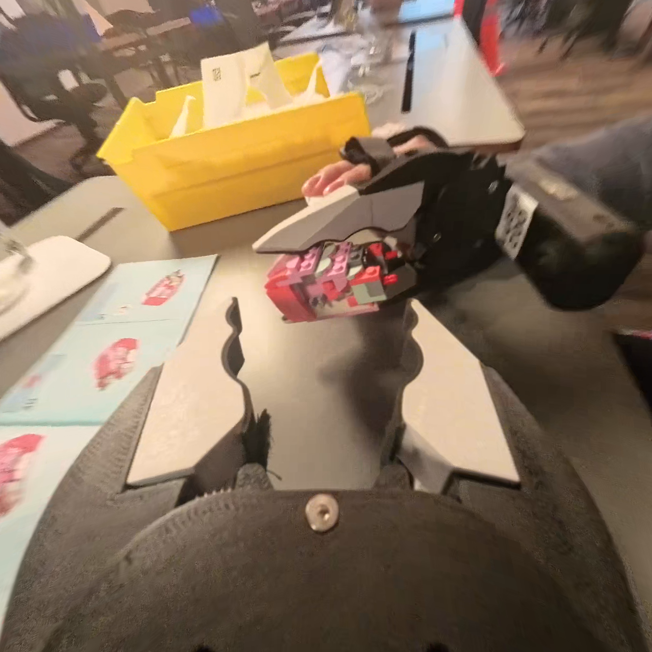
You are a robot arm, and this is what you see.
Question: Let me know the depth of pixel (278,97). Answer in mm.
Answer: The depth is 362 mm.

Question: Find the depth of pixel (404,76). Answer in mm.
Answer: It's about 669 mm away.

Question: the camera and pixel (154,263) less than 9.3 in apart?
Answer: No

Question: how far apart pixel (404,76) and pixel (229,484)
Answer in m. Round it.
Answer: Best guess: 0.91 m.

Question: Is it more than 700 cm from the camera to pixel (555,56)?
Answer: No

